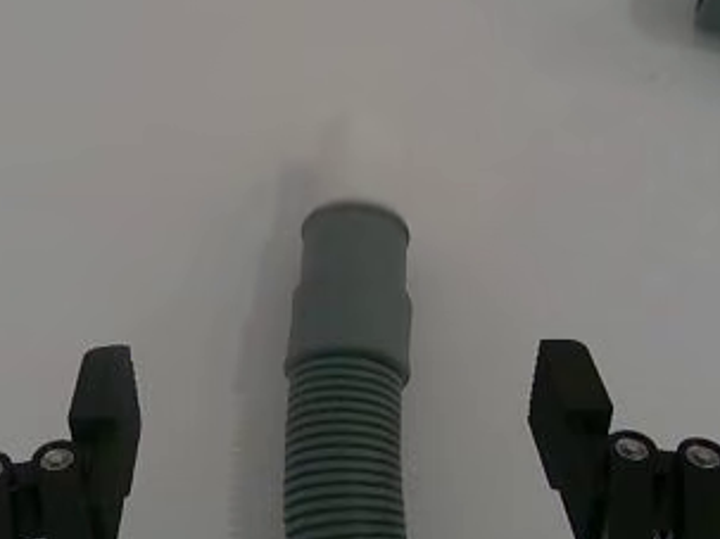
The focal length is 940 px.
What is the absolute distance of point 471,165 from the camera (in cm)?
22.6

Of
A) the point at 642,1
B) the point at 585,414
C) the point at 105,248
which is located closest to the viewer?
the point at 585,414

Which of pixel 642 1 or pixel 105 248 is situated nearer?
pixel 105 248

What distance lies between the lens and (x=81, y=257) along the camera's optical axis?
0.20 m

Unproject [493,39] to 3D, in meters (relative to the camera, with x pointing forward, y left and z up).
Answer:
(0.249, -0.035, 0.061)

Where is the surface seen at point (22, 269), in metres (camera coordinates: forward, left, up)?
(0.193, 0.071, 0.000)

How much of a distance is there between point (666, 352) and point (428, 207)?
0.200 ft

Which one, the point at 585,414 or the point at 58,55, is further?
the point at 58,55

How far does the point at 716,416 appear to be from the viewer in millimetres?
201

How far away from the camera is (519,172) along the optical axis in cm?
22.7

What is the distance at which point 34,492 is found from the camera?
0.447 ft

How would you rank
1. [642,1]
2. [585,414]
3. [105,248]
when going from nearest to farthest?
[585,414]
[105,248]
[642,1]

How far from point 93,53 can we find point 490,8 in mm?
106

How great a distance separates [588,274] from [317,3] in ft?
0.33

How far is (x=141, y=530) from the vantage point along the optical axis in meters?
0.17

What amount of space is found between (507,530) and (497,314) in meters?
0.05

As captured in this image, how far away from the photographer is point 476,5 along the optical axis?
255 millimetres

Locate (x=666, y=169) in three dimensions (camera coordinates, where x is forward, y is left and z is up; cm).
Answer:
(23.4, -7.5, 2.5)

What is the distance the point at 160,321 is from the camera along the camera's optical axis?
0.19 m

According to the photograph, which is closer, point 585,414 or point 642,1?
point 585,414

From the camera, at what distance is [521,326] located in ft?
0.67

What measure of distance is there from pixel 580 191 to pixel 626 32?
0.06 m
